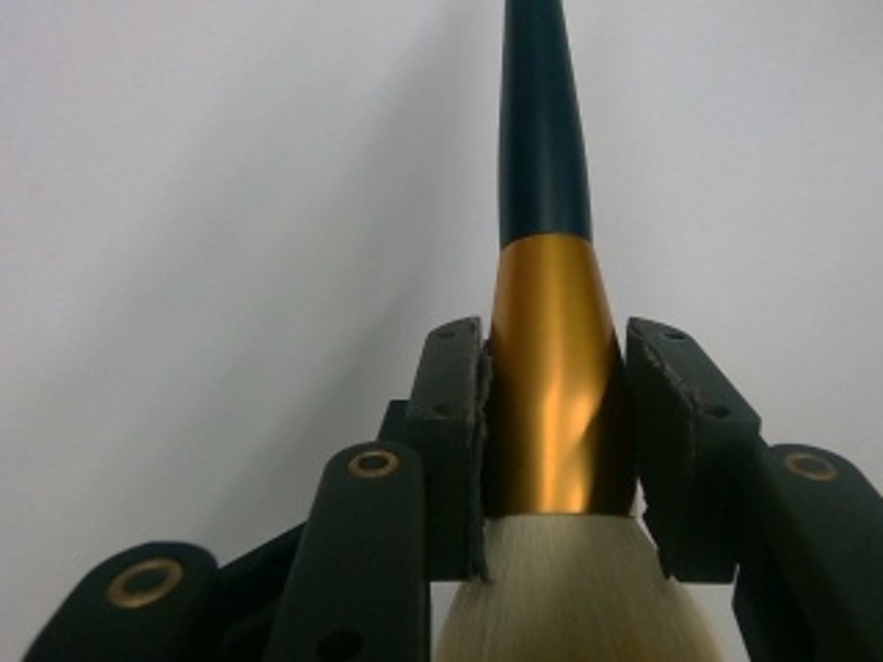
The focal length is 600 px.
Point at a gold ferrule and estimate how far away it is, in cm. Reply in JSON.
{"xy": [561, 470], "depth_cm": 7.5}
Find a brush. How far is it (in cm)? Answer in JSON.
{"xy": [578, 599], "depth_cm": 6.4}
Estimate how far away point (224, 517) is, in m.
0.158
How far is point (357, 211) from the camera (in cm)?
18.0
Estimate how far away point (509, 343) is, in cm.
8.4
